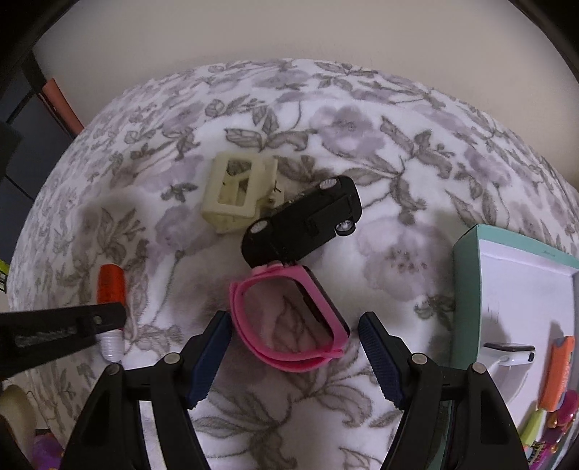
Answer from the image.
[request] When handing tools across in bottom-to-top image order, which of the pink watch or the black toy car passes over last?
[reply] the black toy car
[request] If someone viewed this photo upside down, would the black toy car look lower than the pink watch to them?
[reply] yes
